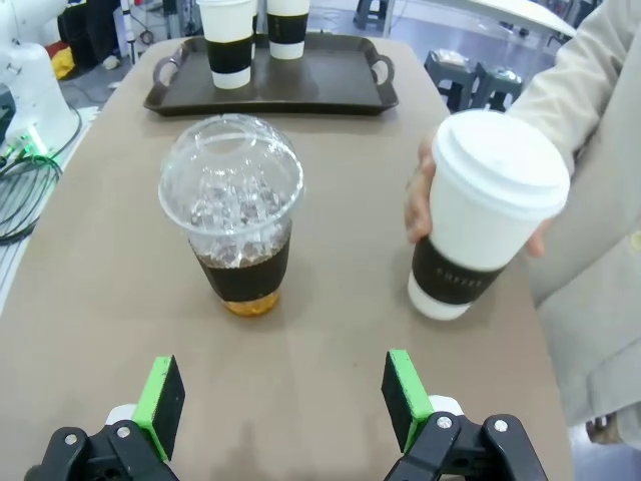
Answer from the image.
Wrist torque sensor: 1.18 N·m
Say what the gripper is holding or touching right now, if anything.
Nothing, it's empty

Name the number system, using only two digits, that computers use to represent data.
The binary system

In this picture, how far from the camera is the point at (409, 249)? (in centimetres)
35.2

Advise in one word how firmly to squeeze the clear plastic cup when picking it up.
Gently

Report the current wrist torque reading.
The wrist torque reading is 1.18 N·m.

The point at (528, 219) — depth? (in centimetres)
17.1

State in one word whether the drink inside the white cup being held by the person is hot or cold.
Unknown

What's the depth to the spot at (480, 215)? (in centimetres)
18.3

